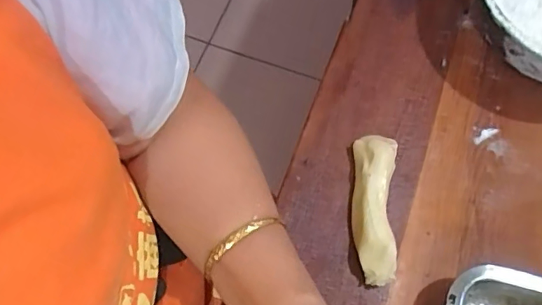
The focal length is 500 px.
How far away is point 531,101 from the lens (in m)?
0.514

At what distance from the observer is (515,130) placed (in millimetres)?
502

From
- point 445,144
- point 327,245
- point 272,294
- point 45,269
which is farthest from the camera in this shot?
point 445,144

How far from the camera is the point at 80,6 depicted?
0.223 metres

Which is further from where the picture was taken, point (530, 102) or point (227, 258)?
point (530, 102)

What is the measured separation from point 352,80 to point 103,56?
0.319m

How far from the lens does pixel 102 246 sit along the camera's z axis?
0.783 ft

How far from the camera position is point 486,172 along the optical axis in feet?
1.598

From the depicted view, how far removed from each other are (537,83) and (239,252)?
1.257 ft

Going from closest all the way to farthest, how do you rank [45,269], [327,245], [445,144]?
[45,269]
[327,245]
[445,144]

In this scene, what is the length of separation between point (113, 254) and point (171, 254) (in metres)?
0.142

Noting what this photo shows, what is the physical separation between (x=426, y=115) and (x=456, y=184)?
7.8 cm

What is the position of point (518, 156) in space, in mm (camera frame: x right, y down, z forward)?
(245, 4, 492)

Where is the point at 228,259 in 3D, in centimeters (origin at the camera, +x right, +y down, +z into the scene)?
(-2.7, 6.8, 31.8)

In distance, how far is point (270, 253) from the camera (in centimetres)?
31.5

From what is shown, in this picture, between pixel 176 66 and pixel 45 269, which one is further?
pixel 176 66

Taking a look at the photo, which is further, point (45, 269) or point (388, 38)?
point (388, 38)

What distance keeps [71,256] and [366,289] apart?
0.290m

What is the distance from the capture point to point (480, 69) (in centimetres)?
53.0

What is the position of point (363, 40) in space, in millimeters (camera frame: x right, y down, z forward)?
(100, -122, 542)

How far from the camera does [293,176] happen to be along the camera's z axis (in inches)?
18.84

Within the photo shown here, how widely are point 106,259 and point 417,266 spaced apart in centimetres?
30.1

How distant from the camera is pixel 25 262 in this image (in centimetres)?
19.2
